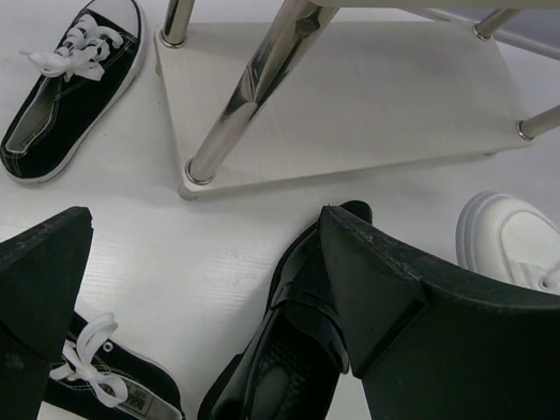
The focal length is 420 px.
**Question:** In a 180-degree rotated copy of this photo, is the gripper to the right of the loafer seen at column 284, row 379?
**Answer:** yes

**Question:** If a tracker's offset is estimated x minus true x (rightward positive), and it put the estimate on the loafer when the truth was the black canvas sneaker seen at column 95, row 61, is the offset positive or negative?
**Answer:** positive

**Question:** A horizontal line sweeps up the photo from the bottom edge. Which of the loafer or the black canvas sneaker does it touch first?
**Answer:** the loafer

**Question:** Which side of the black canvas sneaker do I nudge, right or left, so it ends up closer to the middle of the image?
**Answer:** left

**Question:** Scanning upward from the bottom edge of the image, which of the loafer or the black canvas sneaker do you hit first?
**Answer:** the loafer

